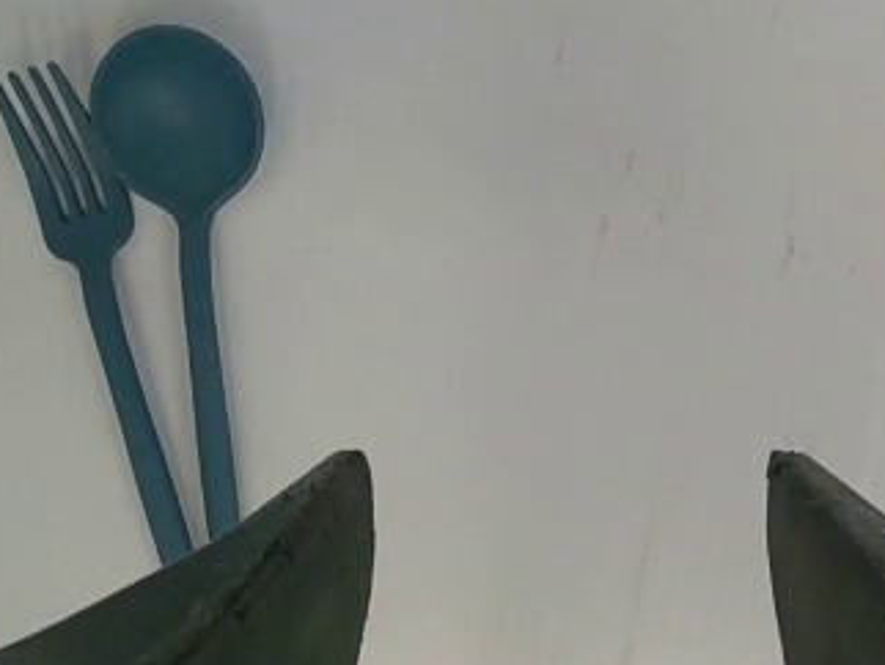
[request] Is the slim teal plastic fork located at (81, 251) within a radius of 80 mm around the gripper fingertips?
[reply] no
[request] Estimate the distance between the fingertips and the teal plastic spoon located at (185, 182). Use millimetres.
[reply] 162 mm
